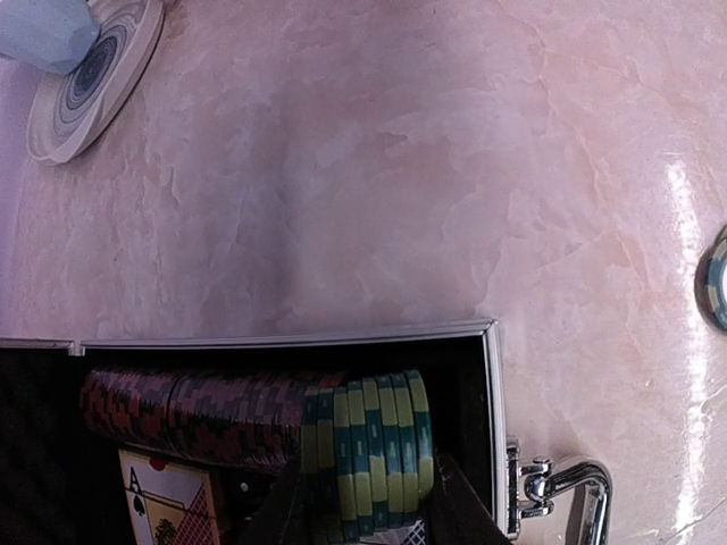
How much farther from the camera is the spot at (x=318, y=271) than the spot at (x=259, y=397)? Round it. Don't use digits.

Four centimetres

Between the spot at (x=354, y=277) and the spot at (x=384, y=411), which is nearer the lens?

The spot at (x=384, y=411)

Along the viewing direction, how far away is the spot at (x=532, y=231)? Round it. Don't use digits.

Fourteen centimetres

Which lies at a shorter distance from the camera: the spot at (x=227, y=522) or the spot at (x=607, y=376)?

The spot at (x=607, y=376)

distance from the spot at (x=318, y=271) to the spot at (x=607, y=376)? Round it. Don't use digits.

Twelve centimetres

